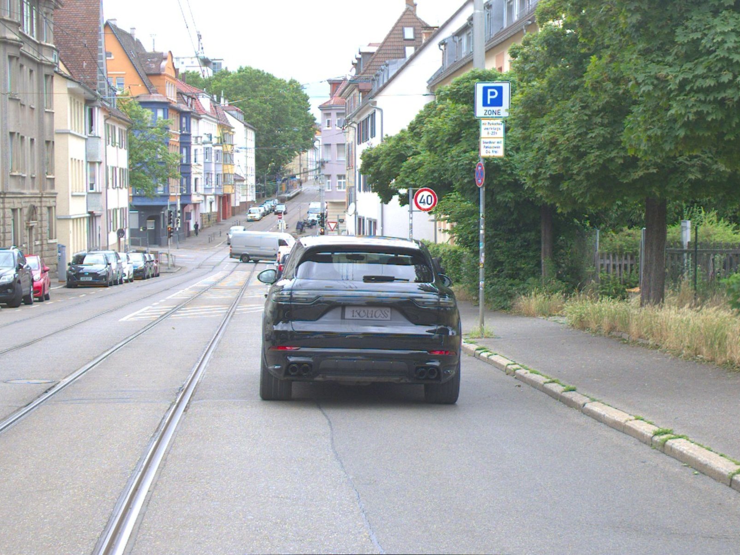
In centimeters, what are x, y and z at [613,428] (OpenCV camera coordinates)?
(220, 136, 1436)

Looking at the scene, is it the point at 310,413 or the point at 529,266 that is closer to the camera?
the point at 310,413

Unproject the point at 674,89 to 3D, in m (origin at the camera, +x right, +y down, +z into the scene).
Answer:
(3.02, -1.85, 15.72)

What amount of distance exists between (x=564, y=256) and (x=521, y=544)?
2543 centimetres

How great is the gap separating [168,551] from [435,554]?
136cm

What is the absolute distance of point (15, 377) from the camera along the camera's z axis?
1895cm

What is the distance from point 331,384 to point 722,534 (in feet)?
22.1

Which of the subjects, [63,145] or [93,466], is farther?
[63,145]

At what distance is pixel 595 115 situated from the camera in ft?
71.9

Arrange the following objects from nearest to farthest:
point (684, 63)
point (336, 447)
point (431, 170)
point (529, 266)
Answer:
point (336, 447) → point (684, 63) → point (529, 266) → point (431, 170)

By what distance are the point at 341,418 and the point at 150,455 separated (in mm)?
3094

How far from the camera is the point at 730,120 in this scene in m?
15.3

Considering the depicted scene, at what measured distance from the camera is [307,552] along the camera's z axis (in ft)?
26.2

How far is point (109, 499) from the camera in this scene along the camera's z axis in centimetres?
958

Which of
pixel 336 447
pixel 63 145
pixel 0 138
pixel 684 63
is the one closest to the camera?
pixel 336 447

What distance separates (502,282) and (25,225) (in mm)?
35782

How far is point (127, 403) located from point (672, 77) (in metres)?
6.26

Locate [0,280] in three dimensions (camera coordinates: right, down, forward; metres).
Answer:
(-9.87, 0.07, 42.28)

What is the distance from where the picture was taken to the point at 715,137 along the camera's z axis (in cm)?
1565

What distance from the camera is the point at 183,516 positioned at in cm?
898

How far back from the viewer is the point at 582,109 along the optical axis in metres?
22.1

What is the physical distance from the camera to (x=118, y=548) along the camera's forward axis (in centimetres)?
806

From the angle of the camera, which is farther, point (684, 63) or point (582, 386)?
point (582, 386)
